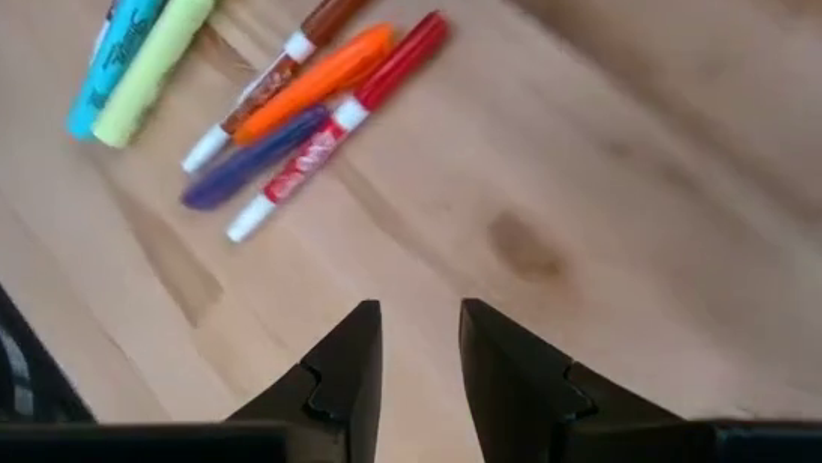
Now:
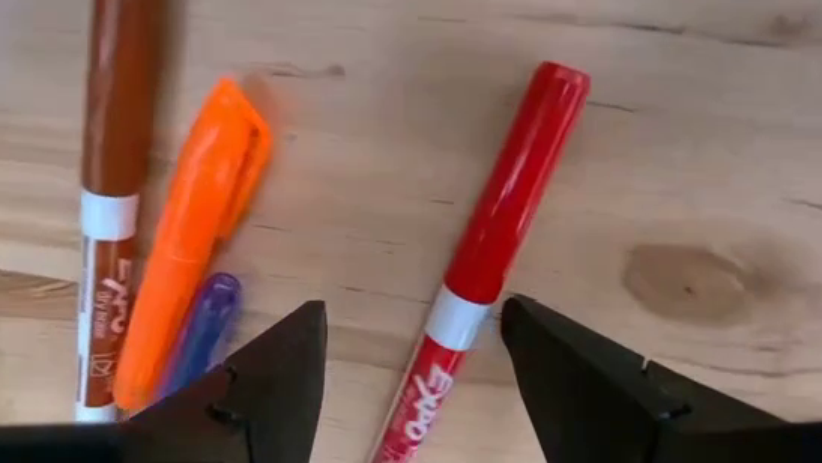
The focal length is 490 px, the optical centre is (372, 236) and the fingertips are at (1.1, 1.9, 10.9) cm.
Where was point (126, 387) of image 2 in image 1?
[245, 131]
